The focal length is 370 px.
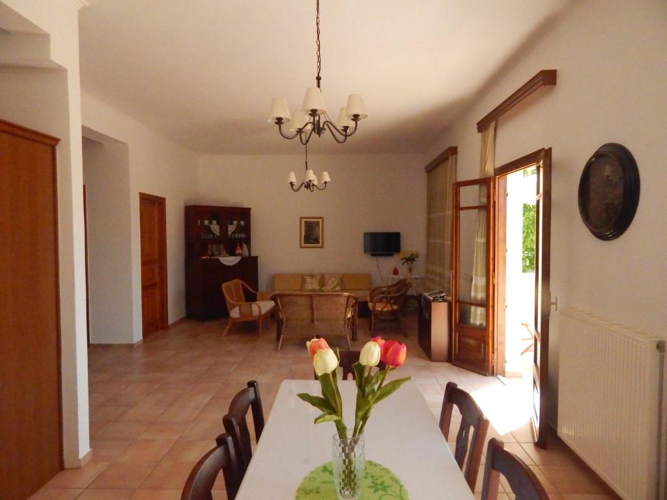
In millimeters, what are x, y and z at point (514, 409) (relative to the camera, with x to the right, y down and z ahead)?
(1674, 1470, 3387)

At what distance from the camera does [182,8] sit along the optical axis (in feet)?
8.95

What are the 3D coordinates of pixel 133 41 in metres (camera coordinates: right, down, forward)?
(-1.74, -1.81, 3.19)

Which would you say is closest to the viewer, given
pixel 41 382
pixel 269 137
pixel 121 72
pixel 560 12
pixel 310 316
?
pixel 41 382

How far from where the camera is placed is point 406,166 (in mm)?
7828

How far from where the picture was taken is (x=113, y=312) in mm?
5367

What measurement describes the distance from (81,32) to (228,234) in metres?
4.65

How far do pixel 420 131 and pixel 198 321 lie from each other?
5.22 metres

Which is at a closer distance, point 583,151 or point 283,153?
point 583,151

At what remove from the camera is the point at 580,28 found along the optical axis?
2.63m

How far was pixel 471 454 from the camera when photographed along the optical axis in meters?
1.36

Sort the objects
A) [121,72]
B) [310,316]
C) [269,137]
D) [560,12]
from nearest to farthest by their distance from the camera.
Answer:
[560,12] < [121,72] < [310,316] < [269,137]

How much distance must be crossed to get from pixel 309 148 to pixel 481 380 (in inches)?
206

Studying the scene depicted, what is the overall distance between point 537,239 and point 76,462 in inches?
150

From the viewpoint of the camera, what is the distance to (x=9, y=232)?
216 centimetres

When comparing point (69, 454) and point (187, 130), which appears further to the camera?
point (187, 130)

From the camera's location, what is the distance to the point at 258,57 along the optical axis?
137 inches

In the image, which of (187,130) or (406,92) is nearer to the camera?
(406,92)

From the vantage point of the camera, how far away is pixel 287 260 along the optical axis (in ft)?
26.3

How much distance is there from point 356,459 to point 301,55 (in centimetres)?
340

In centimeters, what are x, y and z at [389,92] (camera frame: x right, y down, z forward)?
(67, -188, 438)

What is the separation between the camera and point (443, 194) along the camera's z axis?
19.5 ft

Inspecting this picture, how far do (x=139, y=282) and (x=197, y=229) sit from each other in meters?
1.74
